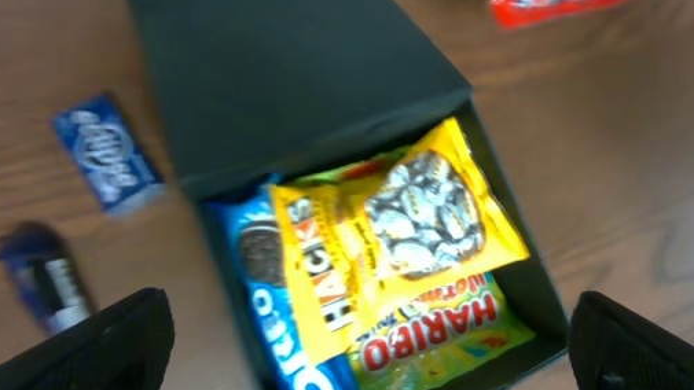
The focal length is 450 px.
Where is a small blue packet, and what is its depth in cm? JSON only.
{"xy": [107, 153], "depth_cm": 29.4}
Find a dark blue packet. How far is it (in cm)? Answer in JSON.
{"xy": [46, 283], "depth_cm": 26.3}
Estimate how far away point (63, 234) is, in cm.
29.6
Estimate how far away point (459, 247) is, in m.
0.296
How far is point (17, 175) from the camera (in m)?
0.298
